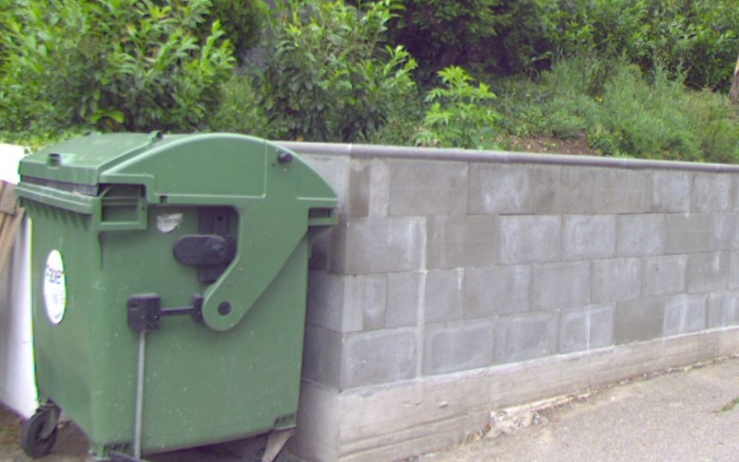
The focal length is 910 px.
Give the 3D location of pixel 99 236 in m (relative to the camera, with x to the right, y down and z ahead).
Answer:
(-0.98, 0.02, 3.42)

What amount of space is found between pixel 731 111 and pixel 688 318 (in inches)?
192

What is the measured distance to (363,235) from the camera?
4.11 metres

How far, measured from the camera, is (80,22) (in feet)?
16.0

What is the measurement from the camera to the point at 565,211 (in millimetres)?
4964

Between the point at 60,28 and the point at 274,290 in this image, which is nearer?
the point at 274,290

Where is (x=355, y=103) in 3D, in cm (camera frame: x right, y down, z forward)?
(-8, -79, 589)

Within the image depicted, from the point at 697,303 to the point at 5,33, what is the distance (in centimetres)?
449

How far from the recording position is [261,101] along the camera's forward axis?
5876 mm

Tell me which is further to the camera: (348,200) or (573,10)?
(573,10)

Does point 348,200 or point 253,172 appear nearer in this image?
point 253,172

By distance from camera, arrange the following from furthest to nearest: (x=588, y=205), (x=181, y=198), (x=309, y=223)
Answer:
(x=588, y=205), (x=309, y=223), (x=181, y=198)

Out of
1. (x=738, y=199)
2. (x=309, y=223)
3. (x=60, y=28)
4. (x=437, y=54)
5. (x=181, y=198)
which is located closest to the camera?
(x=181, y=198)

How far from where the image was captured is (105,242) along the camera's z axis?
11.3 feet

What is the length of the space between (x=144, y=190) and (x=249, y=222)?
1.41 ft

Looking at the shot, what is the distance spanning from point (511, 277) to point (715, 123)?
4.23m

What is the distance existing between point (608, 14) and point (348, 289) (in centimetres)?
787

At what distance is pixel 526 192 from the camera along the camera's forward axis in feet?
15.6

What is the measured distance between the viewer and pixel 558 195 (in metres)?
4.88

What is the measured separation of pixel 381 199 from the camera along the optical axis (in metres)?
4.16

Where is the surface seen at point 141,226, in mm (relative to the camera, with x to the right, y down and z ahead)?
(-851, -19, 3483)

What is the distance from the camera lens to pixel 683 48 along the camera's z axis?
450 inches

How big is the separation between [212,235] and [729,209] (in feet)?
12.6
